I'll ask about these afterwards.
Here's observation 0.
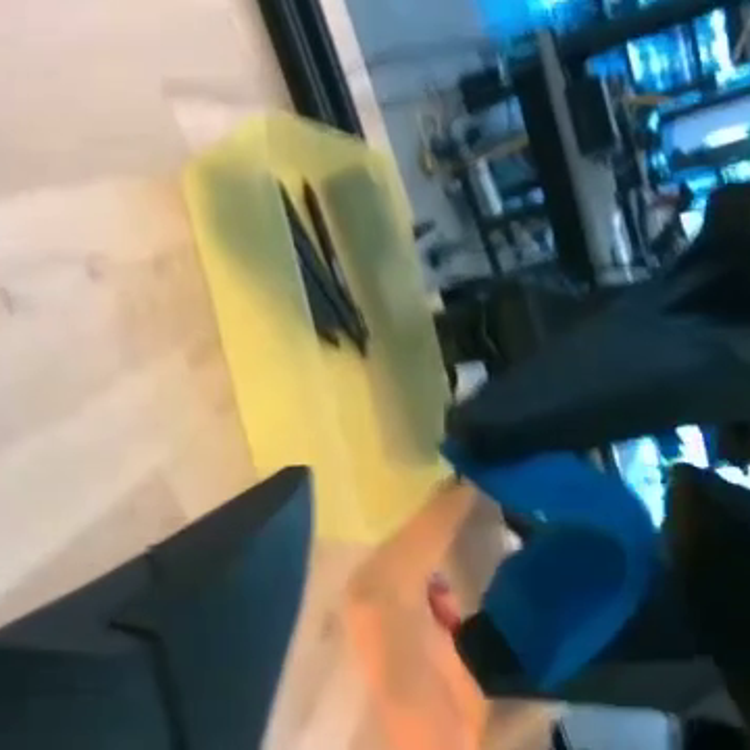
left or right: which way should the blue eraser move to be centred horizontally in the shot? left
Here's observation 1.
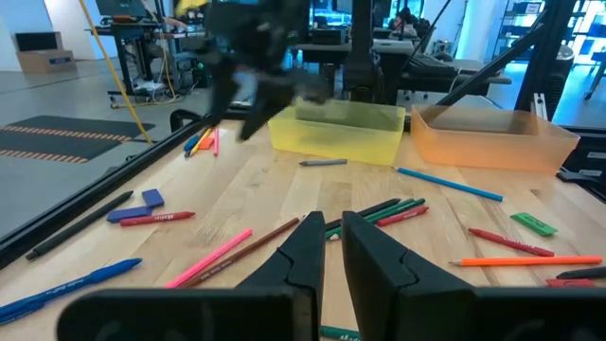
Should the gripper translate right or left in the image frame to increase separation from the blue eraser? right
